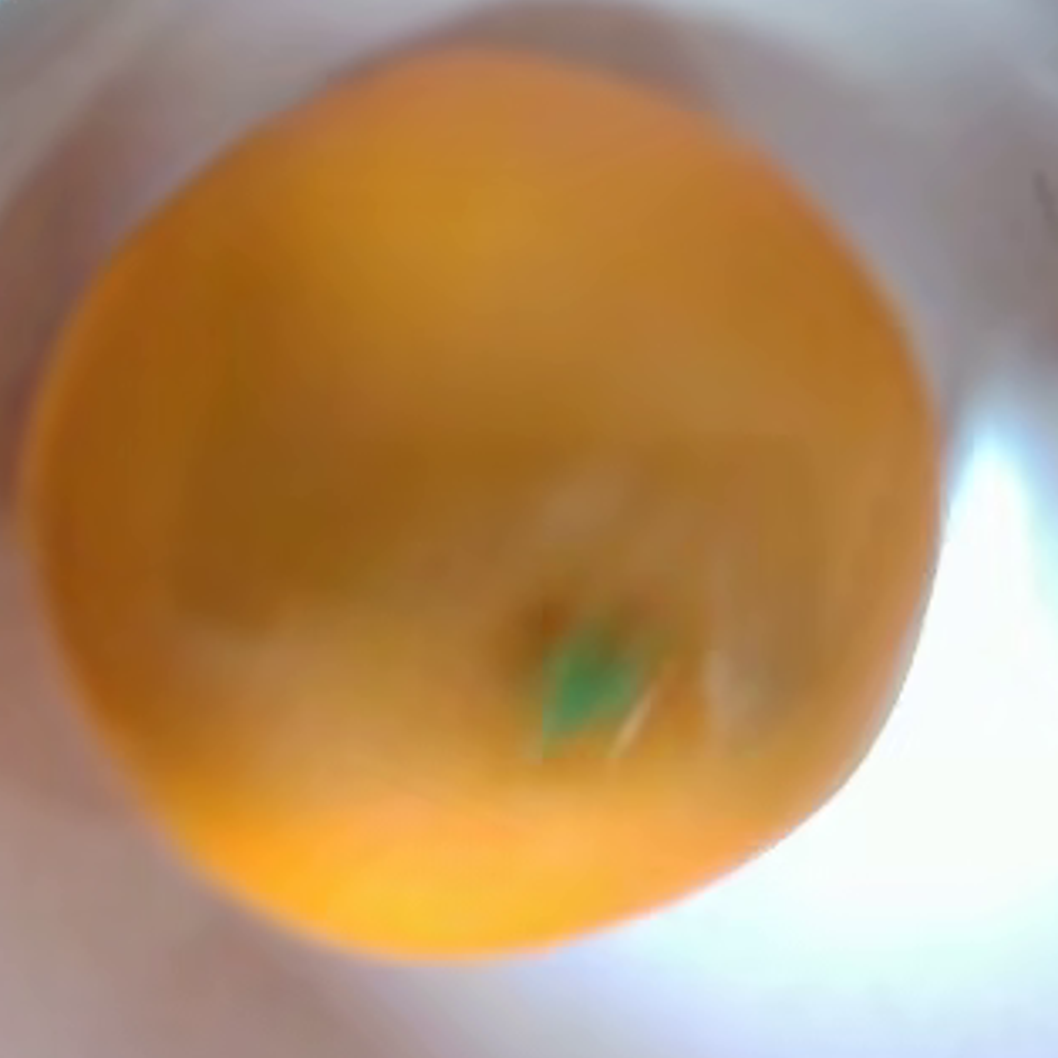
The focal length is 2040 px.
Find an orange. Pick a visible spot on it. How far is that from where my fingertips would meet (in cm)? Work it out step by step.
Where the fingertips would meet: at (617, 783), depth ≈ 12.4 cm
Orange: at (480, 493), depth ≈ 15.8 cm
Ahead = object depth − fingertip depth = 15.8 − 12.4 = 3.4 cm
Right of the fingertips ≈ -1.0 cm
Down from the fingertips ≈ -1.4 cm
Straight-line distance = √(ahead² + right² + down²) = √(3.4² + (-1.0)² + (-1.4)²) = 3.8 cm
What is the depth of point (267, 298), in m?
0.161
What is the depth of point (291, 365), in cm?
16.0
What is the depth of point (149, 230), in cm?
16.7
